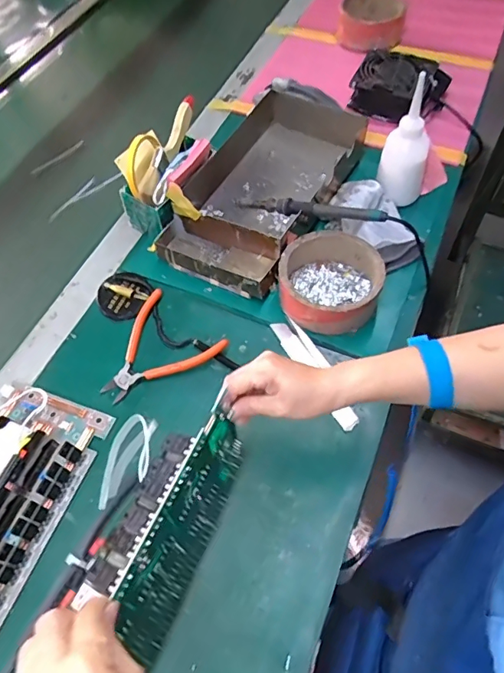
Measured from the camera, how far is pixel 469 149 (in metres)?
0.805

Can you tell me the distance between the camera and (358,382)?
0.402 meters

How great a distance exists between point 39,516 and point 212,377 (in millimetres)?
226

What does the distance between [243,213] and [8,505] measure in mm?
450

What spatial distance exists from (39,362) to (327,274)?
373 millimetres

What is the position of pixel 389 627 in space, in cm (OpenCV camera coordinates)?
(10.8, 22.8, 37.6)

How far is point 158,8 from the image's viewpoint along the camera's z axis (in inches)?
46.15

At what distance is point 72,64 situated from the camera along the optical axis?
1.140 meters

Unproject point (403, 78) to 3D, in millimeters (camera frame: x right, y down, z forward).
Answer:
(235, -400, 745)

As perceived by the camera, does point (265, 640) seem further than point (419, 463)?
No

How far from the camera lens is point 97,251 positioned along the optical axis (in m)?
0.655

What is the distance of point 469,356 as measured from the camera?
0.391 meters

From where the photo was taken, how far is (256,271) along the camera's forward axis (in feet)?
1.933

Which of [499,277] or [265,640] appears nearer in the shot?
[265,640]

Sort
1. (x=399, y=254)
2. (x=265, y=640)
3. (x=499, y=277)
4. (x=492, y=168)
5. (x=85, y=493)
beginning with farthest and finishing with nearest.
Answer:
1. (x=499, y=277)
2. (x=492, y=168)
3. (x=399, y=254)
4. (x=85, y=493)
5. (x=265, y=640)

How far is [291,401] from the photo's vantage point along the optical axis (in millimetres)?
400

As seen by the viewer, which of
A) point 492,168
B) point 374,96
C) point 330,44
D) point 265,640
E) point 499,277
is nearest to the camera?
point 265,640

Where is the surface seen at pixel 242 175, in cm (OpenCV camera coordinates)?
(-1.4, -23.5, 70.4)

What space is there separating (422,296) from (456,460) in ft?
2.315

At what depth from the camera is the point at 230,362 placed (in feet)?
1.853

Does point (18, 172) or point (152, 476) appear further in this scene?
point (18, 172)

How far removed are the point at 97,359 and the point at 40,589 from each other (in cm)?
24.4

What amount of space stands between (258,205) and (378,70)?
0.342m
